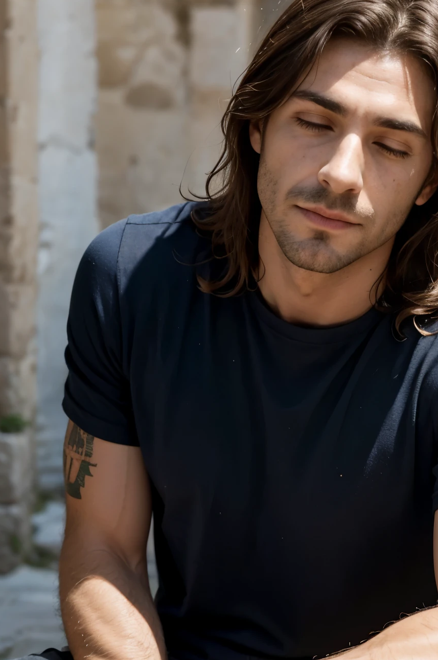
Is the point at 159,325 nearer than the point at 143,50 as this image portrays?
Yes

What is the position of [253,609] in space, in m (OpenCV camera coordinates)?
(0.06, 0.48, 2.21)

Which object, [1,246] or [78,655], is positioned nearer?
[78,655]

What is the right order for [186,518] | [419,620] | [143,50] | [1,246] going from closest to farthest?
[419,620], [186,518], [1,246], [143,50]

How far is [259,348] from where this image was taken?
2.27 meters

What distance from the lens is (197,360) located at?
2.27 m

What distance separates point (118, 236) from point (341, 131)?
19.2 inches

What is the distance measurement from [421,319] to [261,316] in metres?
0.28

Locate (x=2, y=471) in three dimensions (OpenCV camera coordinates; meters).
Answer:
(-0.84, 0.55, 5.05)

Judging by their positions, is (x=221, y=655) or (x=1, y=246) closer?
(x=221, y=655)

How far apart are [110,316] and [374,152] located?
551 millimetres

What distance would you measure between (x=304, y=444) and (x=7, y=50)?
3.17 metres

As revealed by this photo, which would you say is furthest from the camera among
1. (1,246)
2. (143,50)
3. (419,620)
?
(143,50)

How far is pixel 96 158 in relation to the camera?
6505mm

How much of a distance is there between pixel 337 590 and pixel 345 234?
60 cm

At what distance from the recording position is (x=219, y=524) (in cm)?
221

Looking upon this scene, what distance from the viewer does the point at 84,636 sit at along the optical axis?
2.19 metres

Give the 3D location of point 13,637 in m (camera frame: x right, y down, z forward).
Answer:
(-0.67, 1.00, 4.20)

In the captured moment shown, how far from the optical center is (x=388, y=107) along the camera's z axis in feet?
7.10

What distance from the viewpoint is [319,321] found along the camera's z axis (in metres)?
2.28

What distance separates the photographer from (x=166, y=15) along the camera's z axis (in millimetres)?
7350

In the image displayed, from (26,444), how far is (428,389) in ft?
10.4

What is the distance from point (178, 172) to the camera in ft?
24.3
